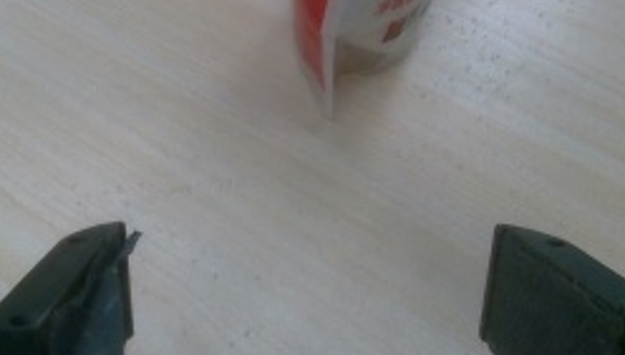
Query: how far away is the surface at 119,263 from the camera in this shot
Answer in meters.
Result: 0.090
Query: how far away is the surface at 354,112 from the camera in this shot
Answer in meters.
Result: 0.194
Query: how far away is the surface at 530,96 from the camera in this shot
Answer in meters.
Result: 0.209
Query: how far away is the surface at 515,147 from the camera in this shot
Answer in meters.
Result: 0.193
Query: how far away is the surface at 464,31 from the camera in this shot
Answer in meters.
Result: 0.227
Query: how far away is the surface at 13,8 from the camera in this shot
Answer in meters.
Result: 0.203
